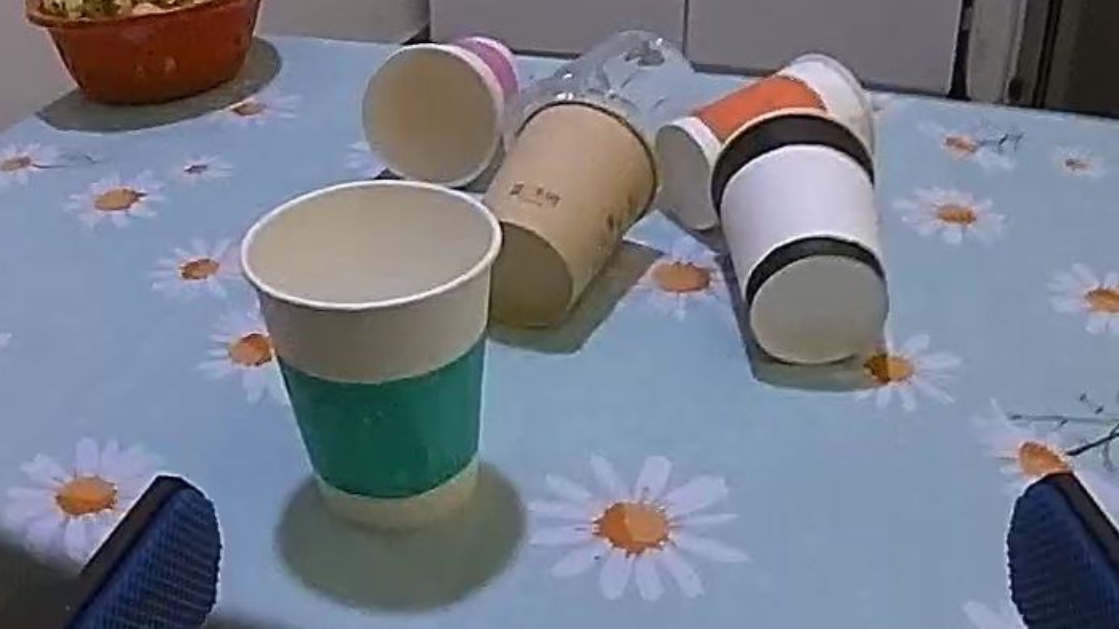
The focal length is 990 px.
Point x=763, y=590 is 0.00 m above the table.
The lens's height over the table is 0.22 m.
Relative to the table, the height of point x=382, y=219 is 0.08 m.
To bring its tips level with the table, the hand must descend 0.13 m.
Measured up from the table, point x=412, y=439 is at 0.04 m.
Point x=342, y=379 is 0.06 m above the table.
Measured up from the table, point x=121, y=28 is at 0.06 m.
